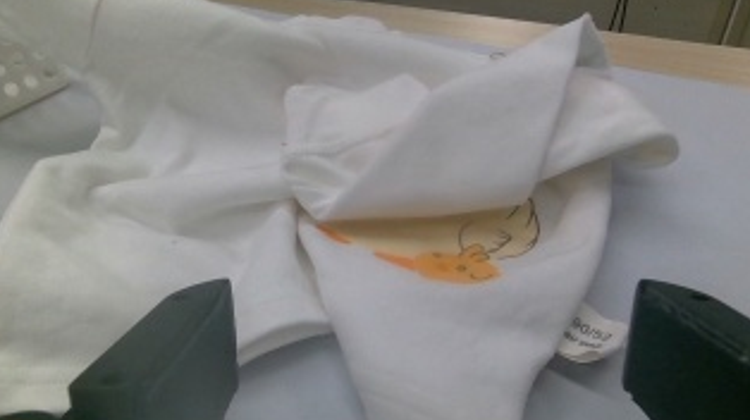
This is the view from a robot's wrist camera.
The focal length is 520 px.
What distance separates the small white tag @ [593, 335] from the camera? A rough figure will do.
17 centimeters

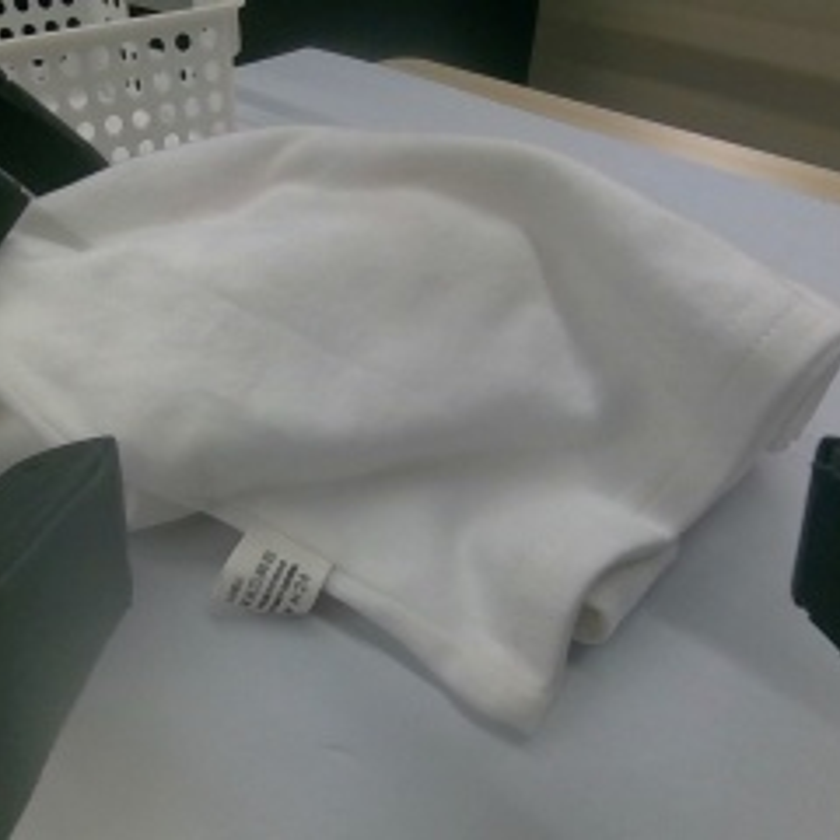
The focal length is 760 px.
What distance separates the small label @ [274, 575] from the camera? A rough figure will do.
18 centimeters

